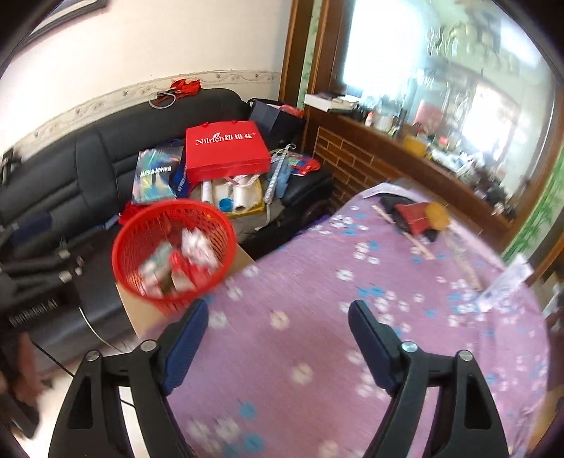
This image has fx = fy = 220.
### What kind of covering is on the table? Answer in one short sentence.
The table has a purple cloth with a floral pattern.

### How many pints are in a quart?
Two pints

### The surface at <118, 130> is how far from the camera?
Around 715 mm.

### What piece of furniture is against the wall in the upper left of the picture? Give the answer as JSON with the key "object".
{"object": "black sofa"}

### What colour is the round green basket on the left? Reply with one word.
Red, not green.

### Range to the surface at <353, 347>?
Around 261 mm.

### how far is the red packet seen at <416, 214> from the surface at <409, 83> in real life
Around 824 mm.

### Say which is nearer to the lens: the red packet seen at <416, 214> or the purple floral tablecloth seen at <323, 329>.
The purple floral tablecloth.

